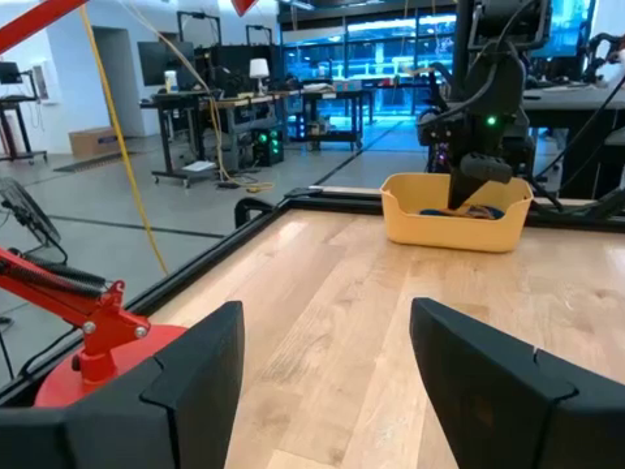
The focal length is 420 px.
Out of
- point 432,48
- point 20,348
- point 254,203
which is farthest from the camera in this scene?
point 432,48

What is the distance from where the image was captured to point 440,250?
2.007 ft

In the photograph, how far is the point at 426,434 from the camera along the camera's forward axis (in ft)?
0.99

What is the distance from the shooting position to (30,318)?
6.706ft

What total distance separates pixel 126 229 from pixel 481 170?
317.6 centimetres

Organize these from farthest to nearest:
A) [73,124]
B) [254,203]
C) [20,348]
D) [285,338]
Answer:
[73,124], [20,348], [254,203], [285,338]

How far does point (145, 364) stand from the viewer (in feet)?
0.23

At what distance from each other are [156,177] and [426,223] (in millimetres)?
4779

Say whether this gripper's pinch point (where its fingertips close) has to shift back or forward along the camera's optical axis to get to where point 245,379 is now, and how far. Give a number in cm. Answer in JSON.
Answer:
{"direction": "forward", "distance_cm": 24.8}

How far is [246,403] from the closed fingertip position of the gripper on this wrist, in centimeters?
25.7

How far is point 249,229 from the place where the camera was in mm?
677

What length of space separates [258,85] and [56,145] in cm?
277.7

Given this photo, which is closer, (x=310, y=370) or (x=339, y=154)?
(x=310, y=370)

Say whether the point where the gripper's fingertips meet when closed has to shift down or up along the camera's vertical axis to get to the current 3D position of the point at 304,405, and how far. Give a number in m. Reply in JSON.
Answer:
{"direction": "down", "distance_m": 0.114}

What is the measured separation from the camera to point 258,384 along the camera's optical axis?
1.156 ft

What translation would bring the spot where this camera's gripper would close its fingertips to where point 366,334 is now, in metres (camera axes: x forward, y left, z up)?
(0.311, -0.050, -0.079)

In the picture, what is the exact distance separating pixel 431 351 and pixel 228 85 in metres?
4.64

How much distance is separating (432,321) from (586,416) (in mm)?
40

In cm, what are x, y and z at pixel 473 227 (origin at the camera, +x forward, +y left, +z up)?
(58.5, -21.7, 1.0)

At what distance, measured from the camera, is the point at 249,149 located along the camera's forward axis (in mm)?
4922

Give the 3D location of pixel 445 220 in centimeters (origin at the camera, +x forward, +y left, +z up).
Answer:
(59.4, -18.3, 1.9)

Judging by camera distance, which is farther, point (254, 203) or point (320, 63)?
point (320, 63)

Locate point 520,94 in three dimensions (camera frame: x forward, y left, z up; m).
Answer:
(0.471, -0.224, 0.152)

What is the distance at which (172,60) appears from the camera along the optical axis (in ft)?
14.21

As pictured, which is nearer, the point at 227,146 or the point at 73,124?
the point at 227,146

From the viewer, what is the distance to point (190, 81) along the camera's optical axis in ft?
14.39

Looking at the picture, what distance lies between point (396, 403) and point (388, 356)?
0.195 feet
